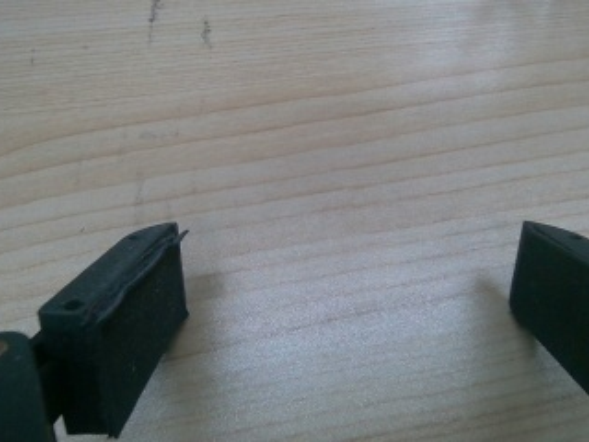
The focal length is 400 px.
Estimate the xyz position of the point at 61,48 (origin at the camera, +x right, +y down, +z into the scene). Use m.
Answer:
(-0.088, -0.065, 0.152)

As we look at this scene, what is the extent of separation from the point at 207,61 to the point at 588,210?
0.133 metres

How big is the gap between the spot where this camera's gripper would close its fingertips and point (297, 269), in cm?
1.4

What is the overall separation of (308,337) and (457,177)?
0.214ft

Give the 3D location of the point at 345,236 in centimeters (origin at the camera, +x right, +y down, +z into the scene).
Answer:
(1.4, 0.4, 11.2)

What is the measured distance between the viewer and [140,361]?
73 millimetres

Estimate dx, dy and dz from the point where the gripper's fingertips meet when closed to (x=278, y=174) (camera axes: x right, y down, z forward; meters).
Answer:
(-0.018, -0.022, 0.009)

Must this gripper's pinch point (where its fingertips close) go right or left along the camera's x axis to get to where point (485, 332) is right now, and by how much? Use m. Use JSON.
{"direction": "right", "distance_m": 0.035}

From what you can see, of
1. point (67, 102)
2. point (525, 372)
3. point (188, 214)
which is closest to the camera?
point (525, 372)

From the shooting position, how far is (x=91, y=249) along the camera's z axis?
0.113 m

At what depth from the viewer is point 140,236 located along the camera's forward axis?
85mm

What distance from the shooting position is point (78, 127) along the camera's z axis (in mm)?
134

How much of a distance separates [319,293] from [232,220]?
0.033 meters

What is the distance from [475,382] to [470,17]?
0.134 m

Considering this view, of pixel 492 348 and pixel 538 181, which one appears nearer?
pixel 492 348

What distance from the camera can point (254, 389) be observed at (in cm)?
9.5

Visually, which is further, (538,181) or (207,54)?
(207,54)

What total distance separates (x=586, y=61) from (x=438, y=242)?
0.096 metres

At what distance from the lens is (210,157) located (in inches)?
4.97

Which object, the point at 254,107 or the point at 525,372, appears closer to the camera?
the point at 525,372

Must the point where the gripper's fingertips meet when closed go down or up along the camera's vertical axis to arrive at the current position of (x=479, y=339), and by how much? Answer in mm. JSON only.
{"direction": "down", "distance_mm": 22}

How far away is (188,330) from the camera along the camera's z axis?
10.2cm

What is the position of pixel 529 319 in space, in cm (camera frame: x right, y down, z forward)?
(5.2, 2.2, 8.6)

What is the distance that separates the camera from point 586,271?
70 mm

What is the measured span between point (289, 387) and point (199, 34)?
0.130 metres

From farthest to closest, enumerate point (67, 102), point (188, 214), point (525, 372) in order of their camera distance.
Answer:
point (67, 102)
point (188, 214)
point (525, 372)

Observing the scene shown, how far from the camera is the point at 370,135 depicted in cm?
12.8
